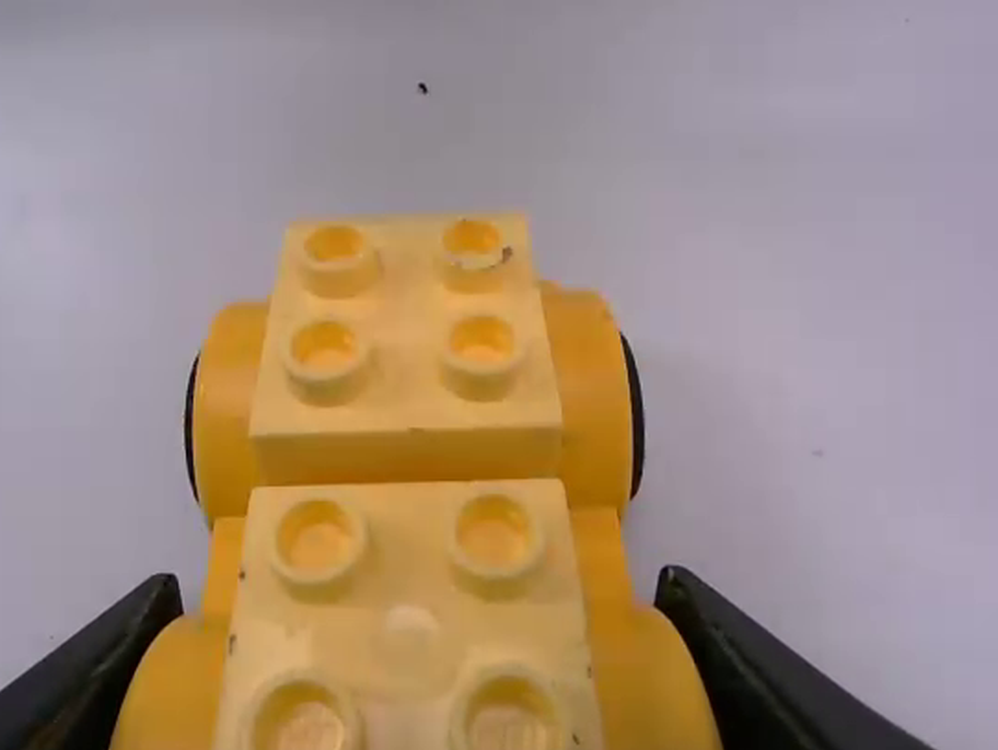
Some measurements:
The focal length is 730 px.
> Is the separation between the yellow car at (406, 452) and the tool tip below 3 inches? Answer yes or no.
yes
